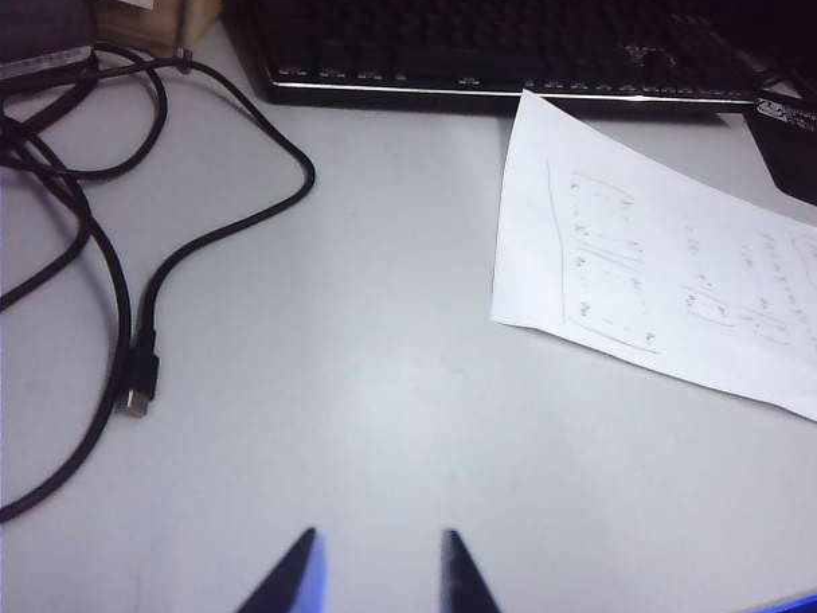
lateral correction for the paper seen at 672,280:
right
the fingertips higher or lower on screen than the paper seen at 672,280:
lower
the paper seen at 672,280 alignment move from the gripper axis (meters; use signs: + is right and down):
0.14, 0.09
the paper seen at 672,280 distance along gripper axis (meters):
0.26
